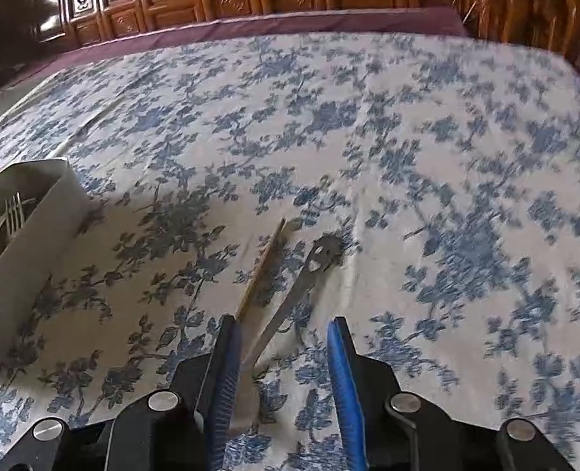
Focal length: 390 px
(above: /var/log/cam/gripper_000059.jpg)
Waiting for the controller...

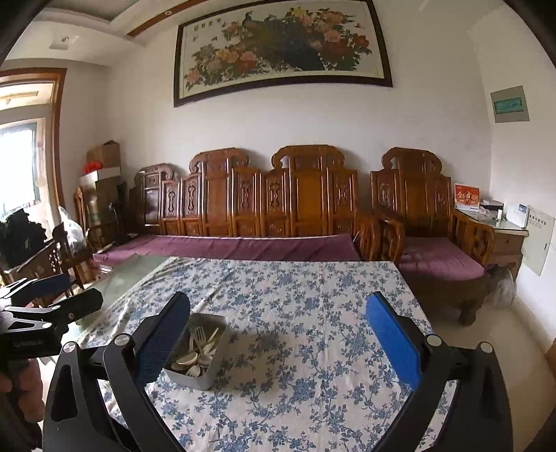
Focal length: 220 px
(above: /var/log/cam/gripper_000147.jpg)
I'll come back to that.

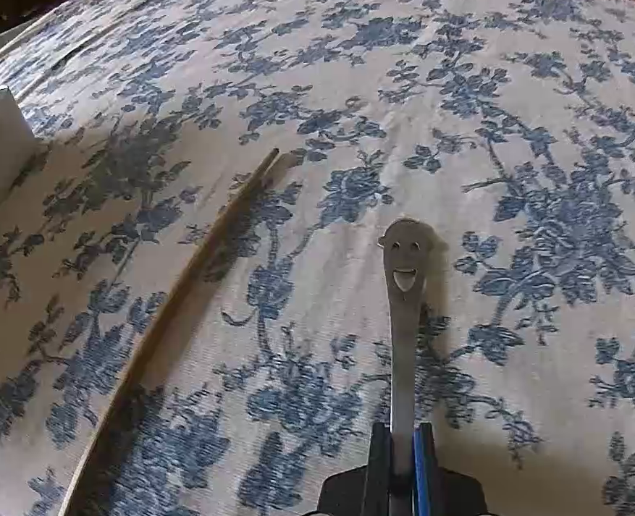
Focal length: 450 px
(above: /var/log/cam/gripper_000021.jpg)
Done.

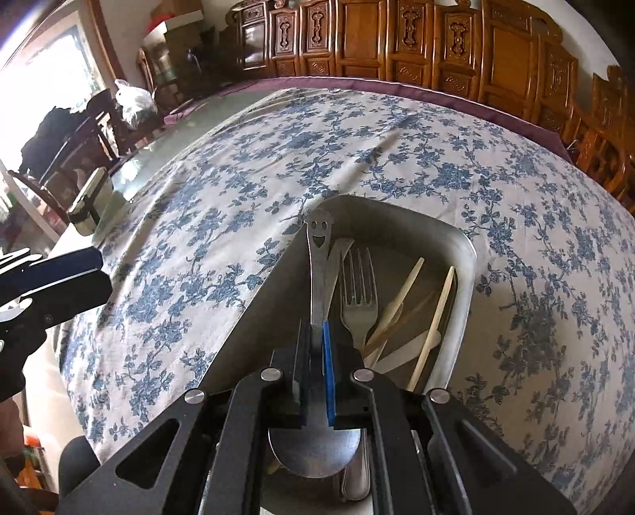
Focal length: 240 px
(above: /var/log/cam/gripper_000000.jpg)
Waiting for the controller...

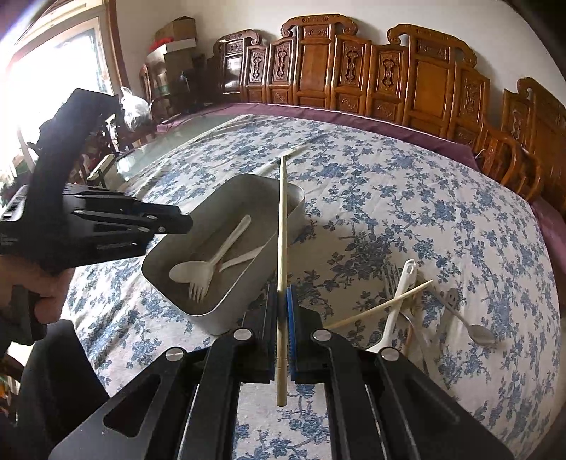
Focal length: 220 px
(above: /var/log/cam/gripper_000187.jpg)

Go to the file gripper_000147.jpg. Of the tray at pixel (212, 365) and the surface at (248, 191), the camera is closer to the tray at pixel (212, 365).
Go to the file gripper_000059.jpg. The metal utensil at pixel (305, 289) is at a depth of 0.247m.
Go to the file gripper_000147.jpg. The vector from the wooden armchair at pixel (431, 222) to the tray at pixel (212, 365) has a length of 1.630m.
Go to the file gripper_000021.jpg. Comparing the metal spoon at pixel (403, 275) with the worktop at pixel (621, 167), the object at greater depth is the worktop.
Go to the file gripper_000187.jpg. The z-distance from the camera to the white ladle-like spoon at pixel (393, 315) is 0.200m.
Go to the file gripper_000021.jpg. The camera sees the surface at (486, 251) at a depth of 0.160m.
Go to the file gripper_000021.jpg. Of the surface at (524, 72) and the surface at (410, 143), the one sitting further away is the surface at (524, 72).
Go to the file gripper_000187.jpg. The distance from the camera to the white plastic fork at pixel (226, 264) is 0.267m.
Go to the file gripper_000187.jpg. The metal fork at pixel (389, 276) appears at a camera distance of 0.240m.
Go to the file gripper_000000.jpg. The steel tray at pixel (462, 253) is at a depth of 0.151m.
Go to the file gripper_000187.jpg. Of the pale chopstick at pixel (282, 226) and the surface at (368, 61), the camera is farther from the surface at (368, 61).
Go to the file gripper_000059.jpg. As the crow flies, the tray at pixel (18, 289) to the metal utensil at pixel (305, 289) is 0.224m.
